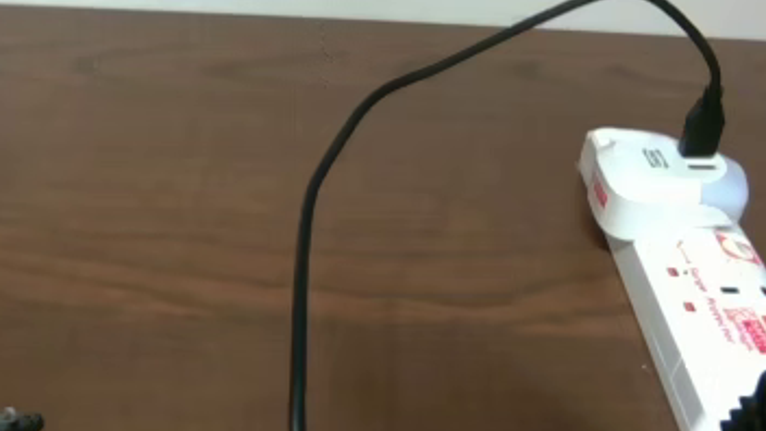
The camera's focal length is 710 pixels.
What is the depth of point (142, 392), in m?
0.286
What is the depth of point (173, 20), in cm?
58.6
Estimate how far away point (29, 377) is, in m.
0.291
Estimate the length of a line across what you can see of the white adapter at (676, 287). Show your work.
Actual span ≈ 6.2 cm
Edge pixels: (633, 307), (756, 251)
Span in the image = √((756 - 633)² + (307 - 251)²) = 135 px
